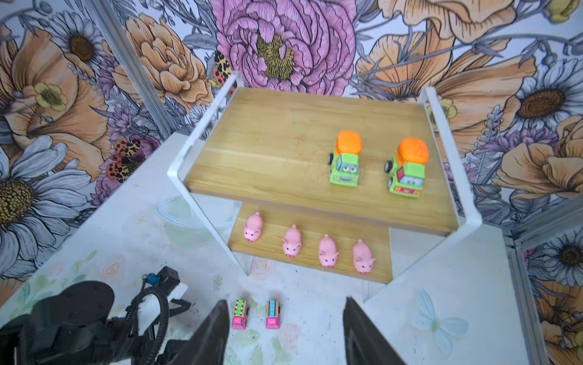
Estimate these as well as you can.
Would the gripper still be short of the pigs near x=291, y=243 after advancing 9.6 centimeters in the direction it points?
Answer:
yep
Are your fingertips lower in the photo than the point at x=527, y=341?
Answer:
nope
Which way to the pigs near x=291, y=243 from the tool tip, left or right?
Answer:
right
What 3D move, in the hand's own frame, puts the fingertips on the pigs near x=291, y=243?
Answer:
right: 1.3 centimeters; down: 13.9 centimeters; forward: 20.9 centimeters
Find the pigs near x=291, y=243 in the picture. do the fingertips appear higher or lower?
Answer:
lower
